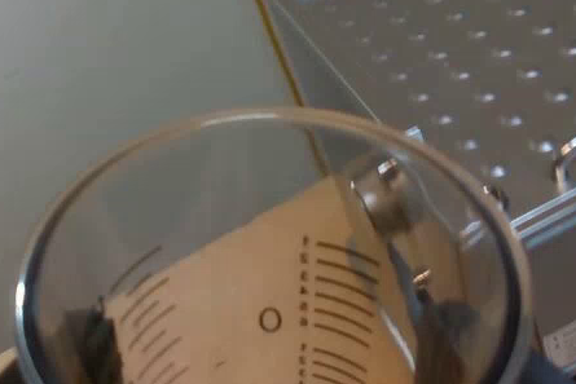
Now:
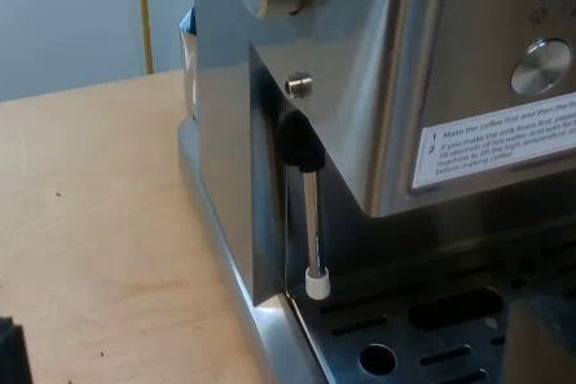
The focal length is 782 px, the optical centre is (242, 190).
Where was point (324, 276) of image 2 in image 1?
hidden
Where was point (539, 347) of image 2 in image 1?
on the gripper
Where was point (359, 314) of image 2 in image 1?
out of view
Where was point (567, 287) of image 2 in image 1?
out of view
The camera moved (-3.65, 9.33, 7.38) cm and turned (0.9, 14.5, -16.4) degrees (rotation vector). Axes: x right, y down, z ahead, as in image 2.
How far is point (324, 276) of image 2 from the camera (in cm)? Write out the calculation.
Same point in image 1: hidden, so can't triangulate
Depth ≈ 40.1 cm
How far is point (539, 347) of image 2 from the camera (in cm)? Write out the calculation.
Same point in image 1: it moves with the camera, so can't triangulate
Depth ≈ 10.4 cm
